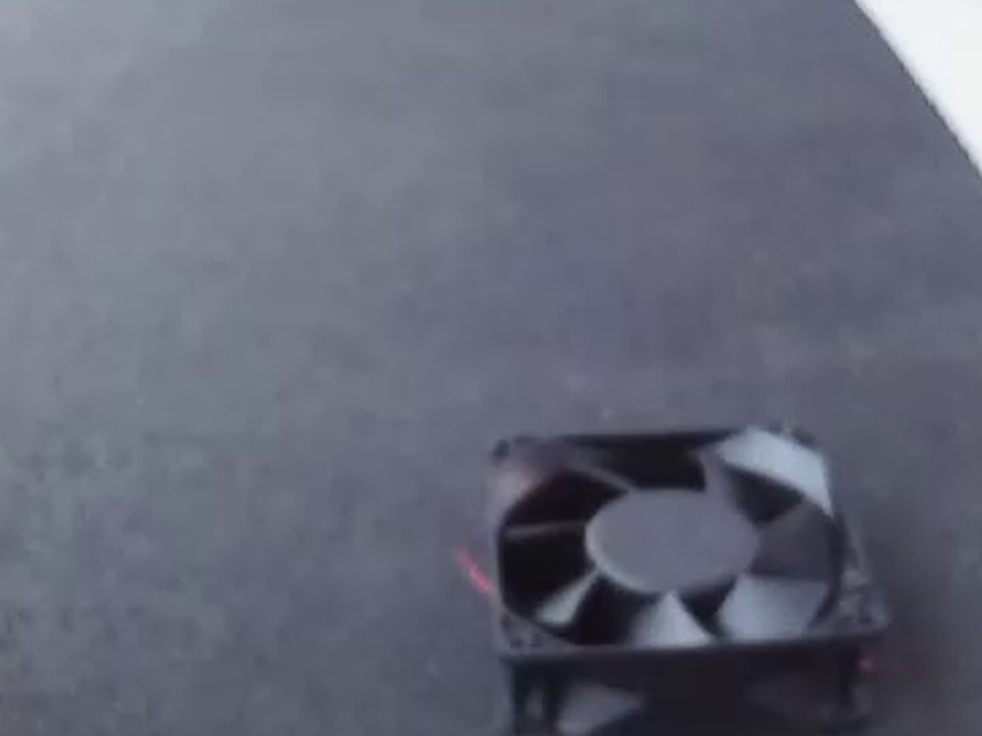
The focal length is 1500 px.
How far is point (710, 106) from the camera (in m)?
0.711
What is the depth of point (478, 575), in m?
0.411
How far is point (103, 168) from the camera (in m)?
0.657
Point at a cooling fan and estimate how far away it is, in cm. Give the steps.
Location: (681, 578)
Edges: (496, 595), (868, 571)
Apparent span = √((868 − 496)² + (595 − 571)²) = 373 px
Physical span ≈ 9.2 cm
Distance = focal length × physical span ÷ apparent span = 1500 × 9.2 ÷ 373 = 37.0 cm
